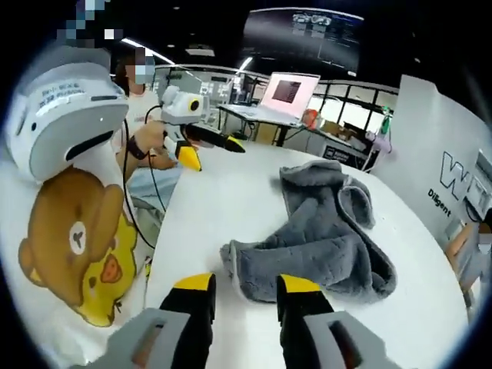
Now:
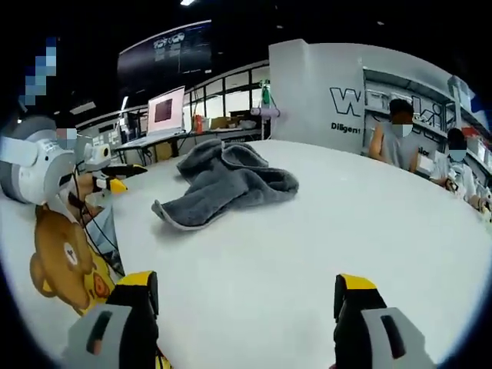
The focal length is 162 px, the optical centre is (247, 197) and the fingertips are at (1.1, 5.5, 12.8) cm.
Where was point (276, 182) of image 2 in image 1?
[378, 276]
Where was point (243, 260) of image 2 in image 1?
out of view
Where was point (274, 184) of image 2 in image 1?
[374, 276]
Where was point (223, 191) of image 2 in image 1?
[323, 266]
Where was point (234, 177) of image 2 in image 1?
[344, 248]
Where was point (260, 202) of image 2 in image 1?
[351, 298]
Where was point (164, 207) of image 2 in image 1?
[239, 258]
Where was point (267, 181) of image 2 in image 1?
[372, 270]
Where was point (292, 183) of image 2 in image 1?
[391, 287]
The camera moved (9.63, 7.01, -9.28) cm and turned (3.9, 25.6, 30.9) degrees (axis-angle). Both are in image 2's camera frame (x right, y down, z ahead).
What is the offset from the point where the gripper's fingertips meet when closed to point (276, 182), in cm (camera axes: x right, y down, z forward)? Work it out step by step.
Match in image 1: (378, 276)
Lens distortion: large, but it mostly cancels out here
Without the rotation = (378, 276) rotated by (-3.9, -25.6, -30.9) degrees = (307, 223)
Shift in y = 223 - 182 = 41 px
Pixels from centre = 223 - 197 = 26 px
Depth = (focal length × move down - pixels from centre × move ahead) / shift = (162 × 7.01 - 26 × (-9.28)) / 41 = (1135.62 - (-241.28)) / 41 = 1376.9 / 41 = 33.6 cm
Right of the camera ≈ 6.3 cm
Down from the camera ≈ -3.1 cm
Offset = (right, down, depth) - fingertips = (6.3, -3.1, 33.6) - (1.1, 5.5, 12.8) = (5.2, -8.6, 20.8) cm
Would the fingertips close on that exact spot? no
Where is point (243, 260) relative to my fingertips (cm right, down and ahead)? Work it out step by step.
Match in image 1: out of view, so can't triangulate
Depth ≈ 20.0 cm
Right of the camera ≈ -0.5 cm
Down from the camera ≈ 8.2 cm
Offset = (right, down, depth) - fingertips = (-0.5, 8.2, 20.0) - (1.1, 5.5, 12.8) = (-1.6, 2.7, 7.2) cm
Would the fingertips close on that exact spot? no
